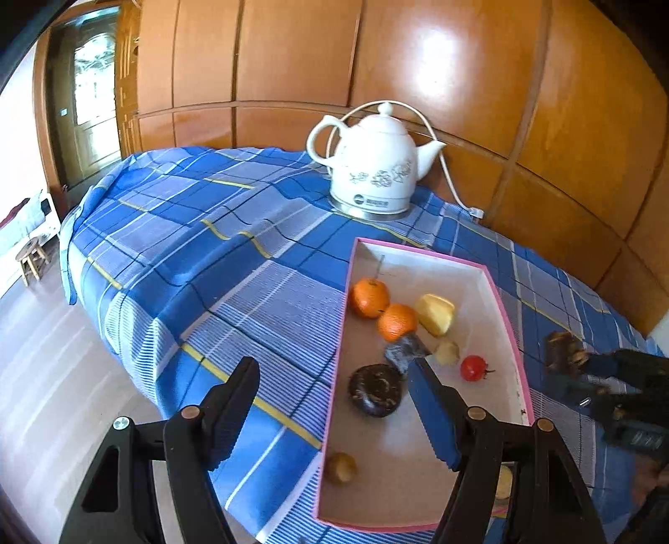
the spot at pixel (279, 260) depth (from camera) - 320 millimetres.
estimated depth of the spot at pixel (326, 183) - 495 millimetres.
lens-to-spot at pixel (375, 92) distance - 441 millimetres.
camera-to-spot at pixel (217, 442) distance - 64 millimetres.
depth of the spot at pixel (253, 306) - 260 millimetres.
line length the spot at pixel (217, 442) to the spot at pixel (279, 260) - 273 millimetres.
